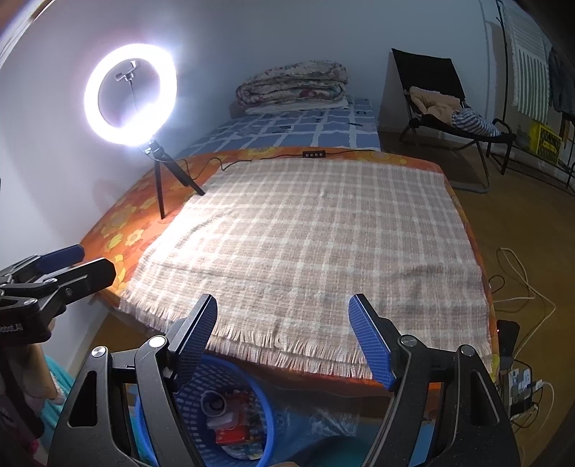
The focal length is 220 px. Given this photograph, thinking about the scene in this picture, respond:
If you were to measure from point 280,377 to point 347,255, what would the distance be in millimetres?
214

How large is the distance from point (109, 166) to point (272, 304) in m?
0.89

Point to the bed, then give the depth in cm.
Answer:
(119, 230), 55.8 cm

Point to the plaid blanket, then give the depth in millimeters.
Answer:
(316, 244), 372 millimeters

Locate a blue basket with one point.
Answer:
(266, 424)

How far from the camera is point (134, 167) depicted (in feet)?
2.64

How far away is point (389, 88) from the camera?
51.89 inches

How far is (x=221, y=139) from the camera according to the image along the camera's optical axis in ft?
3.32

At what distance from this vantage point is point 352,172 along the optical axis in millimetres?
525

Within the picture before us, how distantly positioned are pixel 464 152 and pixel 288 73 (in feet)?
4.74

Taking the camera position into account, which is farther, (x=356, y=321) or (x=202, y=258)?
(x=202, y=258)

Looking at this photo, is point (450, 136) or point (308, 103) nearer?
point (308, 103)

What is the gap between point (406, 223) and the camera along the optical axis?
0.38 meters

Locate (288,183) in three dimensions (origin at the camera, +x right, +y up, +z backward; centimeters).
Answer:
(1.3, 13.5, -52.5)

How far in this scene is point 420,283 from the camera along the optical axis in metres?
0.28

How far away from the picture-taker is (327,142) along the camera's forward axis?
2.476 ft

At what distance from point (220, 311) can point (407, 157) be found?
676mm

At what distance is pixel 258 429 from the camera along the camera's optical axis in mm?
340

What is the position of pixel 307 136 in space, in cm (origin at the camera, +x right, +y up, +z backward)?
(10.0, 42.3, -83.8)

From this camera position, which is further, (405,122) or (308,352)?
(405,122)
